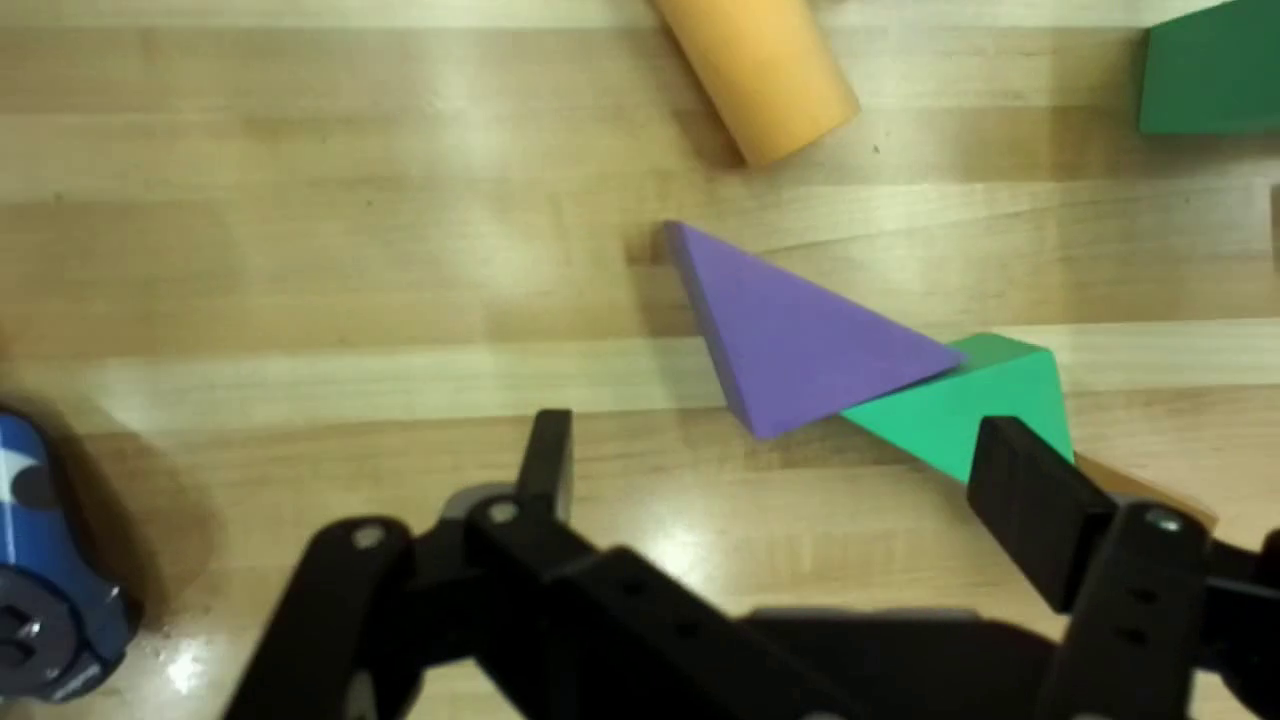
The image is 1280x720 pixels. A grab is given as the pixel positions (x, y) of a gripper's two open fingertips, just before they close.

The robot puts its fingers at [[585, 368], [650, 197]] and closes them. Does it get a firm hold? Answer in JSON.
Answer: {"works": false, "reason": "slips"}

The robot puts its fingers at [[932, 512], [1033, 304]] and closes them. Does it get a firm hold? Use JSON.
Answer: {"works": false, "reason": "off_balance"}

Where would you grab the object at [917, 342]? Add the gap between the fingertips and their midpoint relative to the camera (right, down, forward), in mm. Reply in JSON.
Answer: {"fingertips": [[801, 437], [865, 274]], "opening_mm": 62, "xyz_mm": [69, -1, 262]}

